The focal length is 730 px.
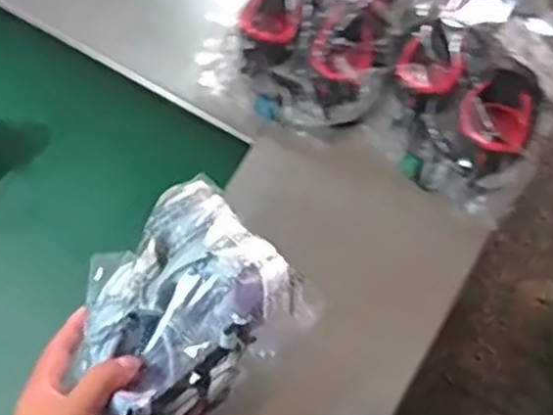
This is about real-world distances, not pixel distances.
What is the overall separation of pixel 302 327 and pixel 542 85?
1.055ft

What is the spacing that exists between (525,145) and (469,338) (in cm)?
75.7

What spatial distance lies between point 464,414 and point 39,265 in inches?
34.53

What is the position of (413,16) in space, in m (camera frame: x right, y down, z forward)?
(0.131, -0.180, 0.673)

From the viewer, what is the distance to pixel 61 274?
0.759 m

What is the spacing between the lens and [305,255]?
0.737 metres

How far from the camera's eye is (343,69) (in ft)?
2.122

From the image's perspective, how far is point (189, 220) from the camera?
57.1 cm

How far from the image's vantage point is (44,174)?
78.2cm

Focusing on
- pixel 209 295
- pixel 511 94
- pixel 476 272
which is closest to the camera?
pixel 209 295

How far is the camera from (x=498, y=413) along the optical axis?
51.14 inches

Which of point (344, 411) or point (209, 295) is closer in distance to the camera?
point (209, 295)

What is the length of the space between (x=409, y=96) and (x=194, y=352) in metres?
0.306

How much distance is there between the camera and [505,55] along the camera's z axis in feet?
2.083

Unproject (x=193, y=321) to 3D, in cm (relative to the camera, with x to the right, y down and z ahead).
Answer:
(-5.6, 8.1, 52.7)

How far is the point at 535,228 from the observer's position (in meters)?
1.344

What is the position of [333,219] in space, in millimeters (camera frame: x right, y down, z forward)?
(60, 13, 730)

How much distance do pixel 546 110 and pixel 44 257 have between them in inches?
20.18

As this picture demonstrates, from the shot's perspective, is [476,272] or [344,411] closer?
[344,411]

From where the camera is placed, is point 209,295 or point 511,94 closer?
point 209,295

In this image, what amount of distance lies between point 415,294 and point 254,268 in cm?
22.6

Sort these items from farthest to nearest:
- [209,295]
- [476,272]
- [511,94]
1. [476,272]
2. [511,94]
3. [209,295]

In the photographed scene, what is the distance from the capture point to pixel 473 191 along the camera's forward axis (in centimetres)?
64.2
